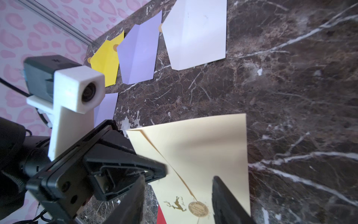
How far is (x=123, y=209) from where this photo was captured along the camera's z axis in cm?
6.5

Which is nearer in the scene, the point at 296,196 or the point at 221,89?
the point at 296,196

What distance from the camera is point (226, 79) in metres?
0.240

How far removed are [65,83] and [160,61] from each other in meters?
0.282

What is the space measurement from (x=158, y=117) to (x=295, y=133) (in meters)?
0.250

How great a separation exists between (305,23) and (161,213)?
39.1 cm

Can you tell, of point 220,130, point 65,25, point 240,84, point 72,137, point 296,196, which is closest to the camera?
point 220,130

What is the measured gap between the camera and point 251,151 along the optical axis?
0.633ft

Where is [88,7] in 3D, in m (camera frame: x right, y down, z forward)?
(-0.389, -0.428, 0.545)

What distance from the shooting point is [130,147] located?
131 mm

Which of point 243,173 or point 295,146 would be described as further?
point 295,146

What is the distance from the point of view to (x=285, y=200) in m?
0.162

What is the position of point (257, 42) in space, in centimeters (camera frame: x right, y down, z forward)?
(14.4, -11.8, 22.6)

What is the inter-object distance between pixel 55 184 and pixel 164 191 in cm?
10.0

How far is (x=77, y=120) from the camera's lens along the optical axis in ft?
0.416

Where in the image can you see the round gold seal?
[197, 209]

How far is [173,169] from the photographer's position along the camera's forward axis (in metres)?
0.128

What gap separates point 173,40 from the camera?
323mm
